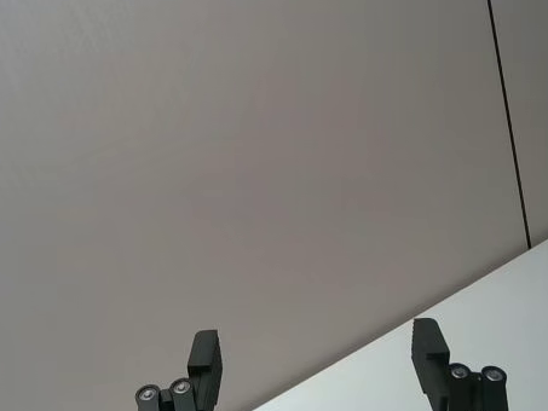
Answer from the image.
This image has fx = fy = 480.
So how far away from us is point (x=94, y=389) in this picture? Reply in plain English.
The distance from the camera to point (x=94, y=389) is 15.9 inches.
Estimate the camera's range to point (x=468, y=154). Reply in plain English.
The camera sees point (x=468, y=154) at a depth of 20.3 inches.
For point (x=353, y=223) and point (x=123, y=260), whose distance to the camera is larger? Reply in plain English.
In this photo, of point (x=353, y=223) and point (x=123, y=260), the more distant one is point (x=353, y=223).
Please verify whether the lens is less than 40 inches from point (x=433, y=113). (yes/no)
yes
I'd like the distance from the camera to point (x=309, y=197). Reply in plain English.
From the viewpoint of this photo, point (x=309, y=197) is 17.5 inches away.
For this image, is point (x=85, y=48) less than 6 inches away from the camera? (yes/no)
no
